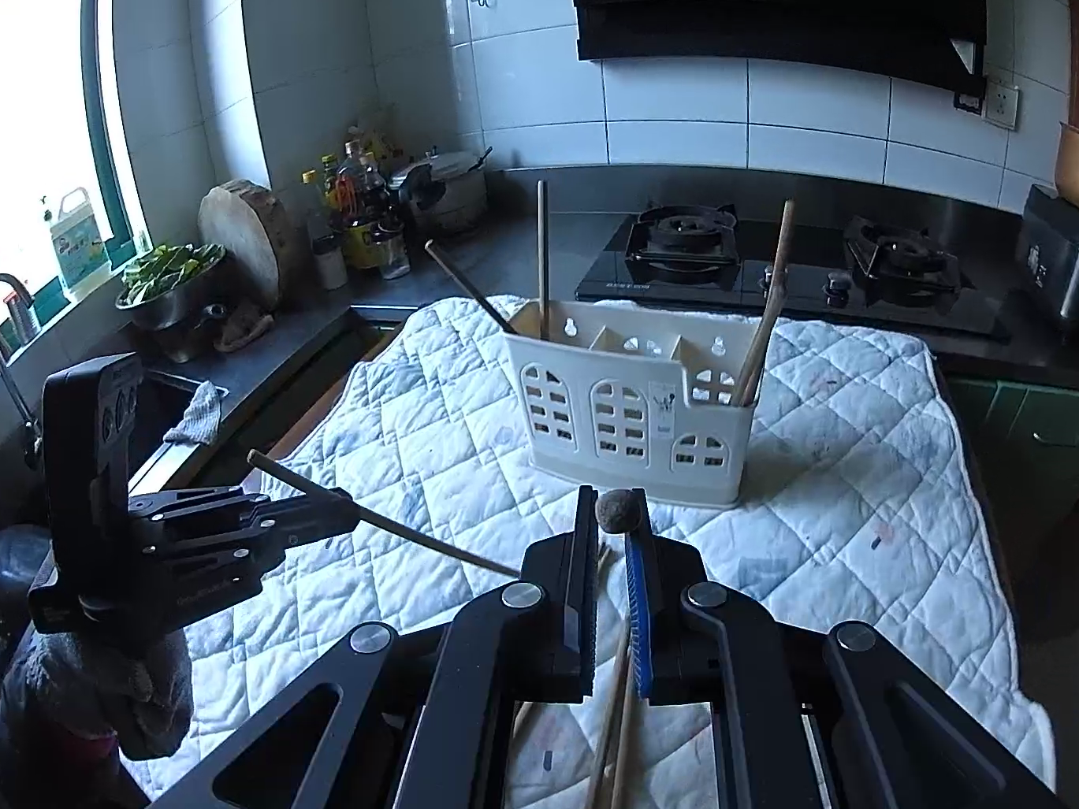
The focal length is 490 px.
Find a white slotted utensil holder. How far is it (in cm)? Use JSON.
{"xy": [626, 394], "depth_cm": 35.1}
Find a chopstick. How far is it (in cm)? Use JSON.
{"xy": [489, 309], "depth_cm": 35.4}
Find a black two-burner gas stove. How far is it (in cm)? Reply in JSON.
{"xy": [700, 258], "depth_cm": 83.7}
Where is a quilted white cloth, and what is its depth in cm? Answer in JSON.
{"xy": [857, 518], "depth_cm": 36.5}
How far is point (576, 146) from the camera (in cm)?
109.3
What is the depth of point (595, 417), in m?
0.375
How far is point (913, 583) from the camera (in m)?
0.303
